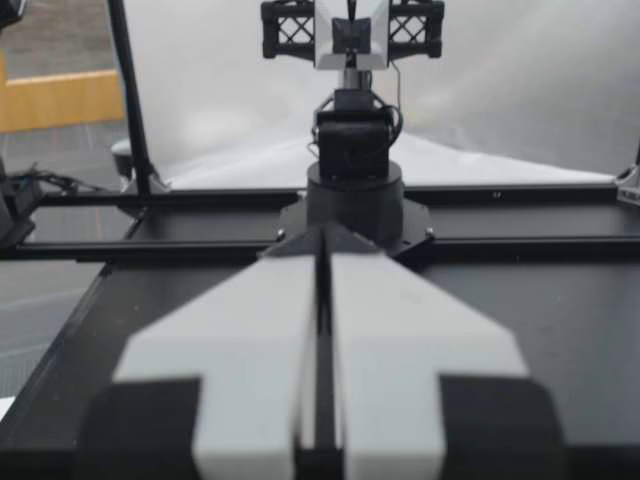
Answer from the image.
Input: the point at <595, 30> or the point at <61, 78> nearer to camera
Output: the point at <595, 30>
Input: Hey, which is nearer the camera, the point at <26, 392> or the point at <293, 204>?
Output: the point at <26, 392>
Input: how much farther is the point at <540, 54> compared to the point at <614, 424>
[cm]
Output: 55.0 centimeters
